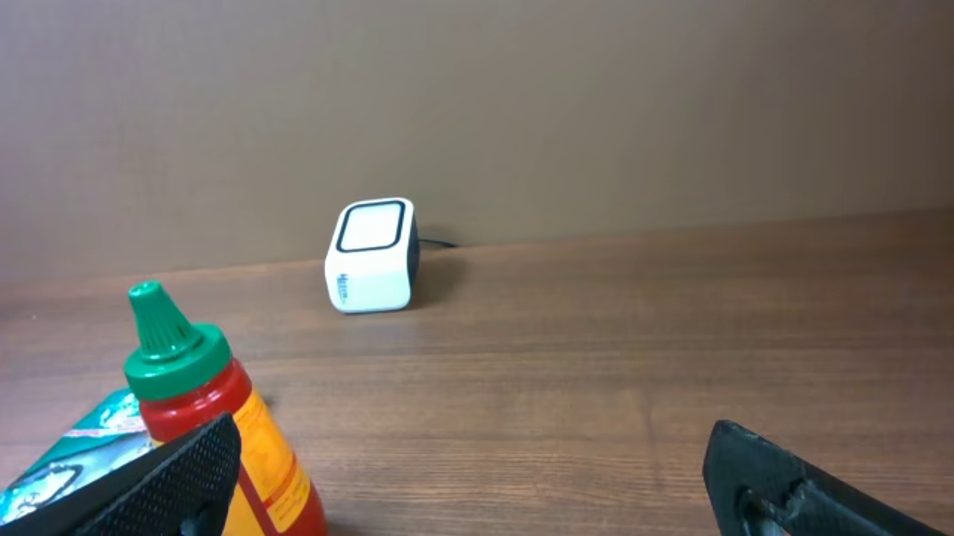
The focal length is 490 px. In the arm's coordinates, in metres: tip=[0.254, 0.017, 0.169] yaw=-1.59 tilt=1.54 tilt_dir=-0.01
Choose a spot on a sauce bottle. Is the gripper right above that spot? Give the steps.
Sauce bottle: pixel (272, 459)
Where the gripper would land: below the image
Error right in the image ≈ -0.116 m
Error up in the image ≈ 0.103 m
Image right, in the arm's axes = (cos(yaw), sin(yaw)) = (cos(-1.59), sin(-1.59)) = (-0.019, -1.000)
Image up, in the arm's axes = (-sin(yaw), cos(yaw)) = (1.000, -0.019)
Move = error right · image right + error up · image up = -0.116 · (-0.019, -1.000) + 0.103 · (1.000, -0.019) = (0.105, 0.114) m
Goal = tip + move = (0.254, 0.017) + (0.105, 0.114) = (0.359, 0.131) m
Distance to move = √(0.105² + 0.114²) = 0.155 m
Lined up (within 0.02 m)? 0.155 ≥ 0.02, so no
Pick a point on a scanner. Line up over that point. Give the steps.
Scanner: pixel (373, 256)
Where the gripper would land: below the image
Error right in the image ≈ -0.122 m
Error up in the image ≈ 0.383 m
Image right, in the arm's axes = (cos(yaw), sin(yaw)) = (cos(-1.59), sin(-1.59)) = (-0.019, -1.000)
Image up, in the arm's axes = (-sin(yaw), cos(yaw)) = (1.000, -0.019)
Move = error right · image right + error up · image up = -0.122 · (-0.019, -1.000) + 0.383 · (1.000, -0.019) = (0.385, 0.115) m
Goal = tip + move = (0.254, 0.017) + (0.385, 0.115) = (0.639, 0.132) m
Distance to move = √(0.385² + 0.115²) = 0.402 m
Lined up before moving (within 0.02 m)? 0.402 ≥ 0.02, so no
